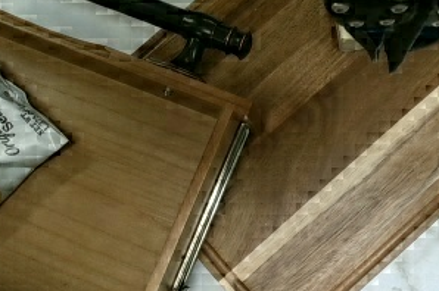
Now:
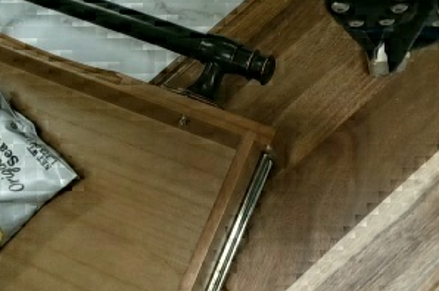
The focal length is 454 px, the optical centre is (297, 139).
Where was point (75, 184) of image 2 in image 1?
[66, 148]
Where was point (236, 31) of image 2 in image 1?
[214, 7]
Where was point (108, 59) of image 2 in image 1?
[91, 29]
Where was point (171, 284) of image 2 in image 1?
[158, 238]
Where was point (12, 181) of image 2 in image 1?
[8, 146]
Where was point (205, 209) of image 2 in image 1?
[188, 172]
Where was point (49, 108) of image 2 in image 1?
[38, 77]
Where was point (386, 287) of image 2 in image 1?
[349, 239]
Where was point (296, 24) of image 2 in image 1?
[272, 0]
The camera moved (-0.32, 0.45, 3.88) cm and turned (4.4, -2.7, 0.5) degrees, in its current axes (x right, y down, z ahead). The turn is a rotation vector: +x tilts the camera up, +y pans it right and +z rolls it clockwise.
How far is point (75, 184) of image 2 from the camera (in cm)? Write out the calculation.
Match in image 1: (66, 148)
Lens distortion: small
Without the rotation = (66, 148) rotated by (-4.4, 2.7, -0.5) degrees = (92, 184)
Shift in x = 92 - 75 = 17 px
Pixels from centre = 92 - 297 = -205 px
Depth = (focal length * move right - pixels from centre * move ahead) / shift = (454 * (-0.32) - (-205) * 3.88) / 17 = (-145.28 - (-795.4)) / 17 = 650.12 / 17 = 38.2 cm
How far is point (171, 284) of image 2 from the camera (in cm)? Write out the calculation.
Match in image 1: (158, 238)
Lens distortion: small
Without the rotation = (158, 238) rotated by (-4.4, 2.7, -0.5) degrees = (180, 275)
Shift in x = 180 - 171 = 9 px, too small to triangulate
Depth by eye ≈ 36.2 cm
